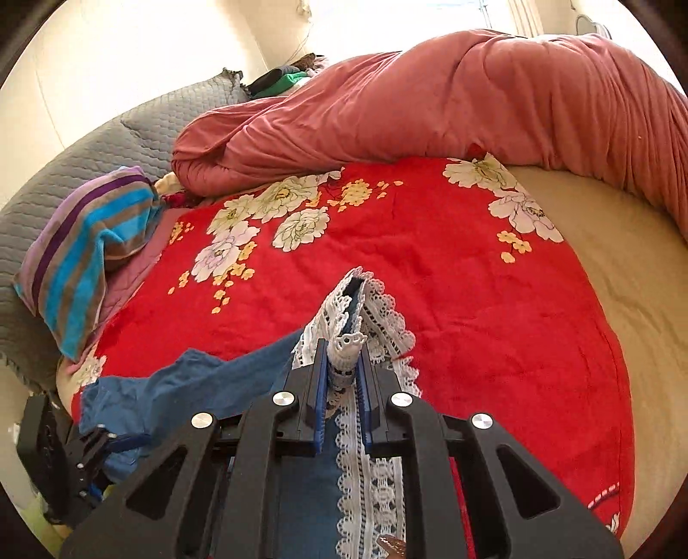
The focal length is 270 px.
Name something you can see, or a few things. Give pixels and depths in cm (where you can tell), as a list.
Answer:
- rolled pink-red quilt (430,99): 41.4 cm
- striped towel (86,249)

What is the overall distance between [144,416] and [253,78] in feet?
8.765

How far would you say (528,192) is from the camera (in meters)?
0.335

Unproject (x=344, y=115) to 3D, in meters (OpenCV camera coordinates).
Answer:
(0.005, -0.362, 0.486)

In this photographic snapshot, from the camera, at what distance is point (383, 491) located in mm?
141

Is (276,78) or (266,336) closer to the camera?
(266,336)

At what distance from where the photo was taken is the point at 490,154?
1.336 feet

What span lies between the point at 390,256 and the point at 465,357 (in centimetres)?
16.8

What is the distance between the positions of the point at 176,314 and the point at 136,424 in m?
0.209

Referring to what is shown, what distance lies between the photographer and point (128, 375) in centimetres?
32.7

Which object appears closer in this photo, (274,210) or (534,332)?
(534,332)

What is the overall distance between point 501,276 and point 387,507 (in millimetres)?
239

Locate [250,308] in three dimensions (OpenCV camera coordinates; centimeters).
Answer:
(-12.5, 3.5, 34.6)

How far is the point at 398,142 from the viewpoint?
1.538ft

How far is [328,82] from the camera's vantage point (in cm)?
55.1

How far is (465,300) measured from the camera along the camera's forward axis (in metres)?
0.243

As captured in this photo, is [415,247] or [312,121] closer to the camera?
[415,247]

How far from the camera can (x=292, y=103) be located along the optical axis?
584 millimetres
